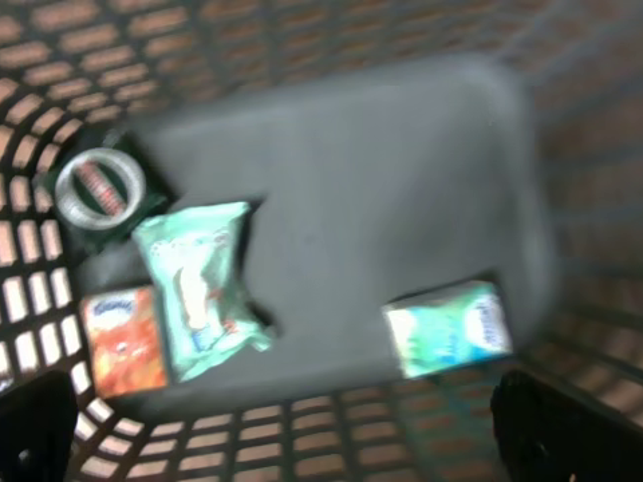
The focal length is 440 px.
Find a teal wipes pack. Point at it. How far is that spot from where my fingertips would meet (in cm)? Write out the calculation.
Where the fingertips would meet: at (276, 395), depth ≈ 9.5 cm
Teal wipes pack: at (186, 240), depth ≈ 30.2 cm
Ahead = object depth - fingertip depth = 30.2 - 9.5 = 20.7 cm
Right of the fingertips ≈ -6.4 cm
Down from the fingertips ≈ -3.5 cm
Distance = sqrt(ahead^2 + right^2 + down^2) = sqrt(20.7^2 + (-6.4)^2 + (-3.5)^2) = 21.9 cm
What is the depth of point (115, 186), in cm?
30.4
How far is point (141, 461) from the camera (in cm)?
27.8
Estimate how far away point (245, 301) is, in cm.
33.2
